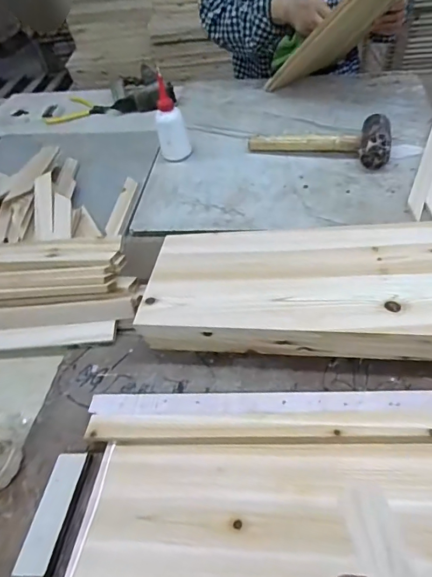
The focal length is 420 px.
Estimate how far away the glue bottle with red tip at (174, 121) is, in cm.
83.1
